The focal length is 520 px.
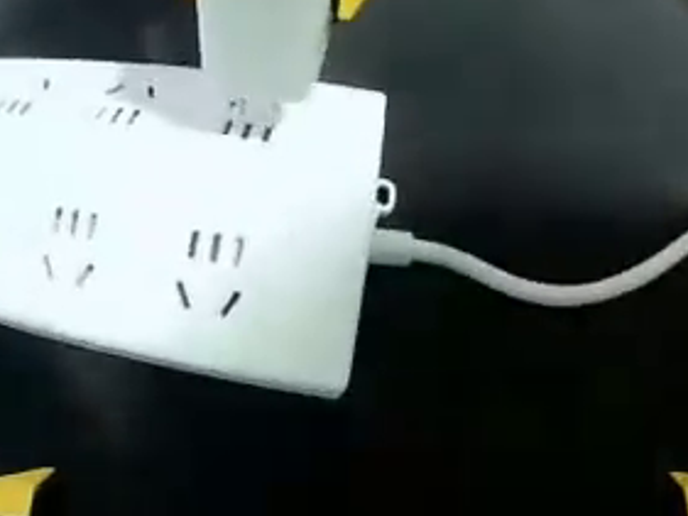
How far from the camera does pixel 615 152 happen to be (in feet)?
0.67

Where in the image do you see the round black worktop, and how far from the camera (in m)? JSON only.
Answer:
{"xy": [539, 497], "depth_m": 0.150}

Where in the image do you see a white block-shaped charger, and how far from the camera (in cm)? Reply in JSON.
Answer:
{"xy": [268, 1], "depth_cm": 11.3}

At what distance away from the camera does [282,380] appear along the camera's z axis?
137 millimetres

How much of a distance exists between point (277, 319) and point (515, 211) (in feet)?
0.34

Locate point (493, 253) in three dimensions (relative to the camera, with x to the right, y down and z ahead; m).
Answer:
(0.054, -0.002, 0.182)

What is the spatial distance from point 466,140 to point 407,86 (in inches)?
1.34

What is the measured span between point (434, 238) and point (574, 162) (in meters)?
0.07

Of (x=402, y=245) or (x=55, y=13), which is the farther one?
(x=55, y=13)

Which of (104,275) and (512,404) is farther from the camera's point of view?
(512,404)

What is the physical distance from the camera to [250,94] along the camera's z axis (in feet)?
0.45

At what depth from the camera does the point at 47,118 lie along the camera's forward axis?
15.2 centimetres

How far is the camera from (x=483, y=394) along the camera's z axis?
0.533 feet

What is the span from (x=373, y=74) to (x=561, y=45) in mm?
101

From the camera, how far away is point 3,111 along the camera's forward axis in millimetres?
152

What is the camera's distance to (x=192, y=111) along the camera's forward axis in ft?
0.52

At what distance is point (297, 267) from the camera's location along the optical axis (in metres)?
0.14

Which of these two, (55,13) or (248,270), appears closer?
(248,270)

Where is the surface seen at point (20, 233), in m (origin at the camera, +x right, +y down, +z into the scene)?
(-0.100, -0.007, 0.137)

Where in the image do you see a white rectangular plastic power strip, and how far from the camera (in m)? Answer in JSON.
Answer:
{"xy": [118, 226], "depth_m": 0.140}
